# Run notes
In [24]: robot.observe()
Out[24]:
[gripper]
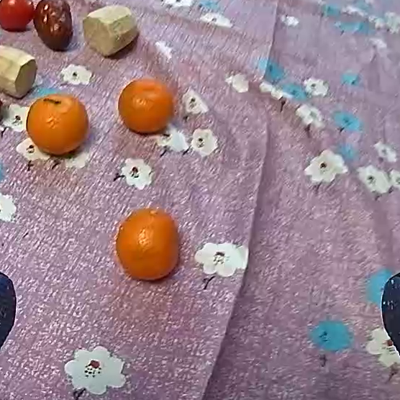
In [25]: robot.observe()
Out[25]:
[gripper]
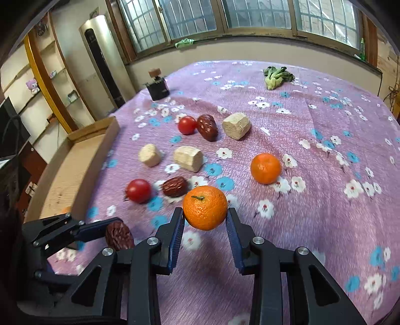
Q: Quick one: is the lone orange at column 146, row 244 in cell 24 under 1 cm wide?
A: no
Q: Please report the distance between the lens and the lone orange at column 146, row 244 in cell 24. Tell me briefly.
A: 19.4 cm, roughly.
